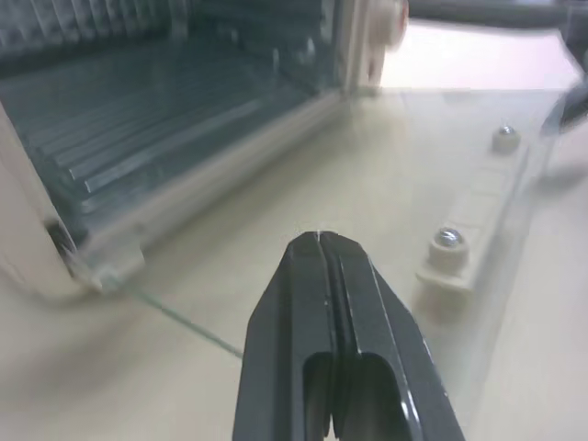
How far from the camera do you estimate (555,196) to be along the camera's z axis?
242 millimetres

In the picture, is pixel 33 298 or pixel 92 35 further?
pixel 92 35

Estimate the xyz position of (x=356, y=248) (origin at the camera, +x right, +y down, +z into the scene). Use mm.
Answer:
(14, 6, 81)

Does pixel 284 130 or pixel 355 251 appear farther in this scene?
pixel 284 130

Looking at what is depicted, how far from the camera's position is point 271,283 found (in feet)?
0.248

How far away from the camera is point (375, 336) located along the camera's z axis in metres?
0.061

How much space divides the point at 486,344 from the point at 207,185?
166 mm

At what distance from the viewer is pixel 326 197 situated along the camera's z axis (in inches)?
9.62

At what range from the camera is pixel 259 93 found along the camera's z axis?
0.980 feet

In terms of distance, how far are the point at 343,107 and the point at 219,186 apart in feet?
0.526

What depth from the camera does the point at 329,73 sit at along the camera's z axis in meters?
0.320

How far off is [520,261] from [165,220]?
195 millimetres

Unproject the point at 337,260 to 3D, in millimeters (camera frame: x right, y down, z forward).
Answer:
(9, 8, 76)

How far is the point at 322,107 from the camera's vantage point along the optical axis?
0.299 metres

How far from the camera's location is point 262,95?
29.7cm

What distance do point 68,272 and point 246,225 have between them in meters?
0.095

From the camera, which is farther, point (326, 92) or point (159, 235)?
point (326, 92)
